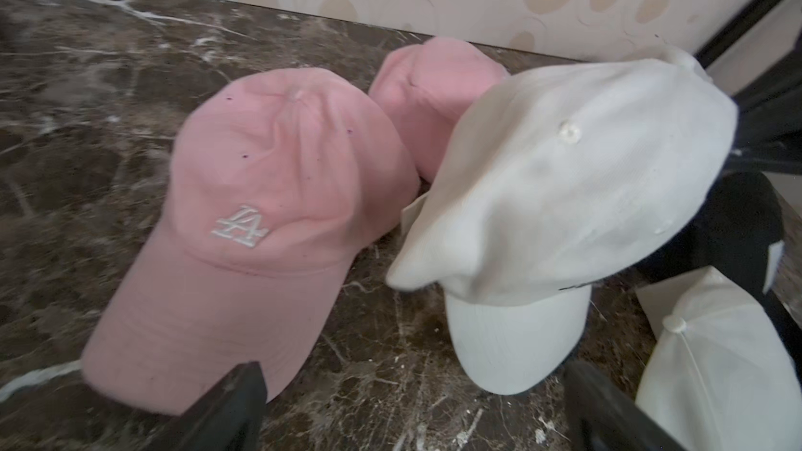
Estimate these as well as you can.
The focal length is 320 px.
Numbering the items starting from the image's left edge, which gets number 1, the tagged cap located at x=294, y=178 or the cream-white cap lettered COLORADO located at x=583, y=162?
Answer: The tagged cap
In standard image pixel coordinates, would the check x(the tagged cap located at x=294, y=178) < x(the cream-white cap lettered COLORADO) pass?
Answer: Yes
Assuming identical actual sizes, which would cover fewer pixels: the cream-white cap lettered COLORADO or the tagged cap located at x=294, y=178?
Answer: The tagged cap
